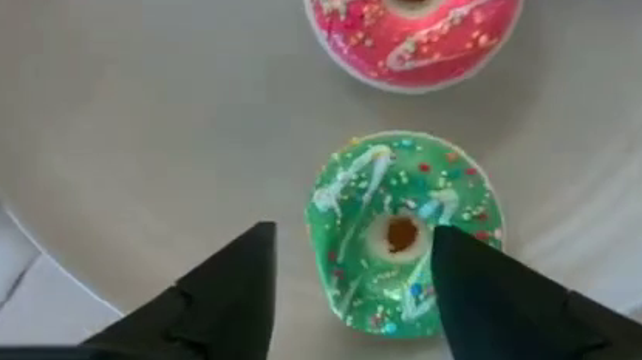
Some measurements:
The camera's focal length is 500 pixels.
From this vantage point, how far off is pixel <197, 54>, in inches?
4.9in
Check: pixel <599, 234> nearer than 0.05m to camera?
no
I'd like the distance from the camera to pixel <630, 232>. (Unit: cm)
10.8cm
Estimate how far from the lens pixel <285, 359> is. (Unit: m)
0.113m
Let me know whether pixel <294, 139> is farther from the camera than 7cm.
yes
